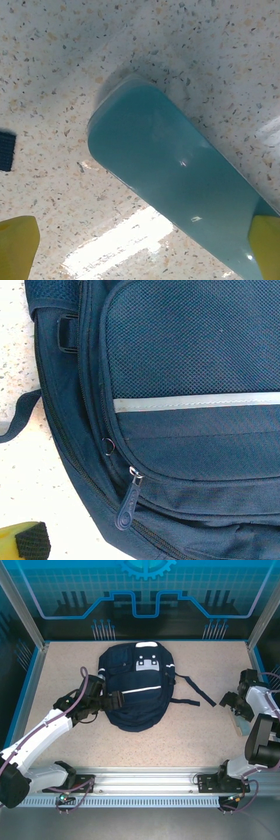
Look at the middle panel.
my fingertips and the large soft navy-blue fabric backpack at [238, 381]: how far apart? 13.4 cm
